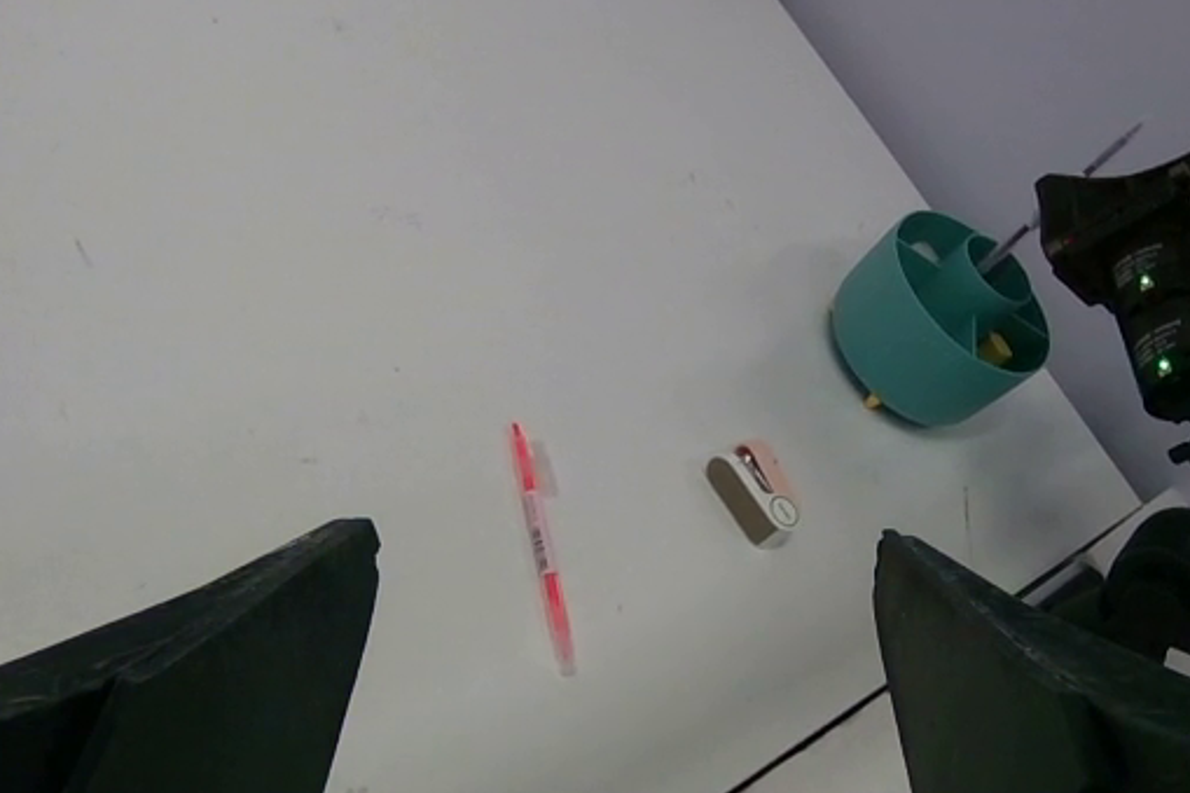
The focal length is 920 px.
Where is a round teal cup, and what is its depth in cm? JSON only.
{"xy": [915, 307], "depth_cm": 61.9}
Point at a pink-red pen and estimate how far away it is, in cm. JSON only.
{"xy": [534, 511], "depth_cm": 49.4}
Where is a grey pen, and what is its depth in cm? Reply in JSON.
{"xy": [1001, 249], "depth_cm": 66.4}
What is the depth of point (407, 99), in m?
0.616
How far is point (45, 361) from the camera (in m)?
0.412
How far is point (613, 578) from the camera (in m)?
0.502
